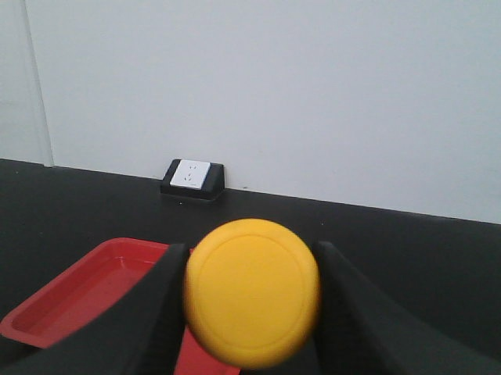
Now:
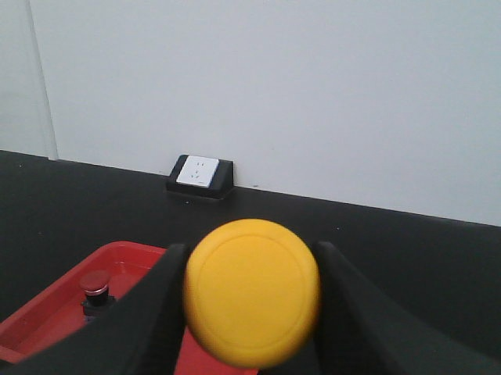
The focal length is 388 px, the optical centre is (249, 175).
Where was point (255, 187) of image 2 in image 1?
[245, 188]
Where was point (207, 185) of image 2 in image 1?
[199, 187]
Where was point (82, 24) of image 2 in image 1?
[78, 36]
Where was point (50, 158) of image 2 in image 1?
[46, 165]
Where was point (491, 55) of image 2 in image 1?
[458, 63]
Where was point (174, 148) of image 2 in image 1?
[167, 152]
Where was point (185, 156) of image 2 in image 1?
[178, 160]
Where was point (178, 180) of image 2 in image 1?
[172, 182]
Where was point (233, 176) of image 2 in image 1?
[224, 178]
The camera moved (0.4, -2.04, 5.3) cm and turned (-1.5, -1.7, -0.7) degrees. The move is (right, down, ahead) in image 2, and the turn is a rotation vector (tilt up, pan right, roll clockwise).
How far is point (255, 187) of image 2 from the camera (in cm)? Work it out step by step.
Same point in image 1: (245, 188)
Lens distortion: small
Without the rotation = (245, 188) rotated by (1.5, 1.7, 0.7) degrees = (256, 178)
Shift in y = 178 - 187 = -9 px, too small to triangulate
Depth ~ 98.1 cm
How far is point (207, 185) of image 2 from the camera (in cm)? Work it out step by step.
Same point in image 1: (199, 187)
Lens distortion: small
Without the rotation = (199, 187) rotated by (1.5, 1.7, 0.7) degrees = (211, 176)
Shift in y = 176 - 185 = -9 px, too small to triangulate
Depth ~ 92.3 cm
